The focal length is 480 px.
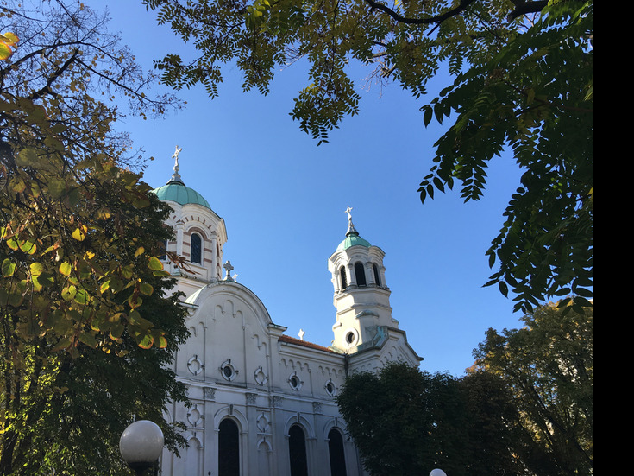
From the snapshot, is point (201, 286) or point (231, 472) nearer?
point (231, 472)

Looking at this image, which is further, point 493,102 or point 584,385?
point 584,385

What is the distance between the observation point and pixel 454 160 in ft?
13.8

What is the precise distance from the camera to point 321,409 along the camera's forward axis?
27.0m

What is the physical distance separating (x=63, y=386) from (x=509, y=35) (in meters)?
10.9

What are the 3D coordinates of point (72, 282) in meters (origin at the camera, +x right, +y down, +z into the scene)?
(-2.19, 0.40, 4.11)

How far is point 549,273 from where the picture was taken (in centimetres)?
423

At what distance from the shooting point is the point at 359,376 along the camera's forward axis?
25316mm

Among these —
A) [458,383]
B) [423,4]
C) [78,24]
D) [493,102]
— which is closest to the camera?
[493,102]

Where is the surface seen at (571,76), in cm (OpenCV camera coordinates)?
(207, -132, 408)

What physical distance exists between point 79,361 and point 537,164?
418 inches

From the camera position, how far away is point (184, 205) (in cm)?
2876

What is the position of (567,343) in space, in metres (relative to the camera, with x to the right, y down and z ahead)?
(10.43, 4.42, 20.89)

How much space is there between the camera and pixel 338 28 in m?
5.96

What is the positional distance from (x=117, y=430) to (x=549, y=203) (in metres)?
10.7

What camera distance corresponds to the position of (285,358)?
2722 centimetres

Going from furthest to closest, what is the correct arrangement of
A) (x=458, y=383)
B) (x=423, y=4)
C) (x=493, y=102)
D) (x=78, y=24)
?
1. (x=458, y=383)
2. (x=423, y=4)
3. (x=78, y=24)
4. (x=493, y=102)

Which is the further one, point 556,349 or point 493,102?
point 556,349

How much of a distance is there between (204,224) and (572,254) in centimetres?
2697

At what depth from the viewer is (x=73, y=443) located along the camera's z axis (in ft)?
34.7

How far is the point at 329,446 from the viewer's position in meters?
26.6

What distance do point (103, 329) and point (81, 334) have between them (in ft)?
0.93

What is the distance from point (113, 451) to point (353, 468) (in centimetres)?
1807
